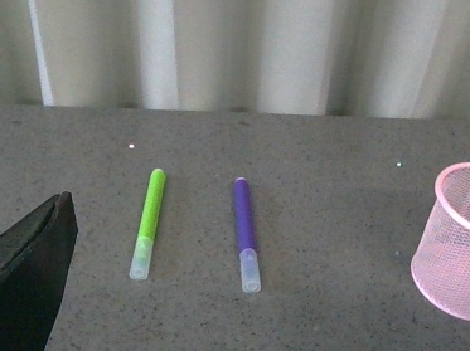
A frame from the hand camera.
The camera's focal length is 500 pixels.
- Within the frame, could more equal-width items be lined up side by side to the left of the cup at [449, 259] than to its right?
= yes
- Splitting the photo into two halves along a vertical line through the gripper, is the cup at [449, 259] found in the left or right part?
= right
